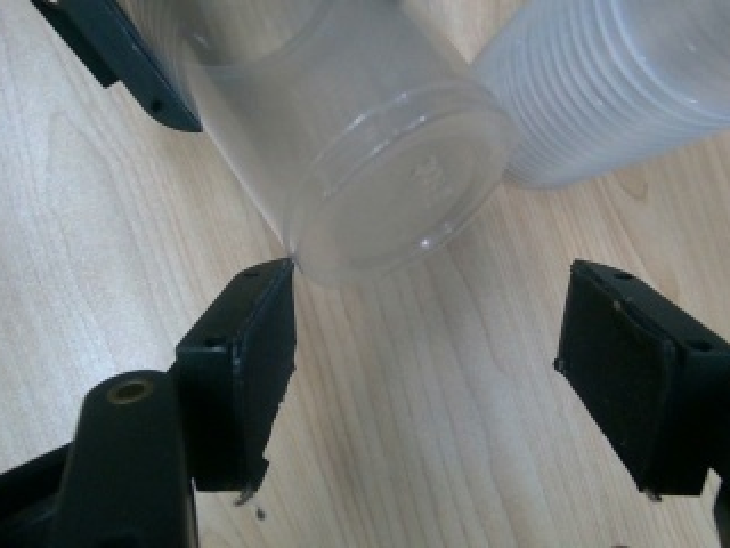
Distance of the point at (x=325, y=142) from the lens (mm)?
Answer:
The distance from the camera to the point at (x=325, y=142) comes out to 89 millimeters.
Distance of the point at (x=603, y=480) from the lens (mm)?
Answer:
The distance from the camera to the point at (x=603, y=480) comes out to 216 millimeters.
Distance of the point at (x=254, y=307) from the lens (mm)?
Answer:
The distance from the camera to the point at (x=254, y=307) comes out to 80 millimeters.
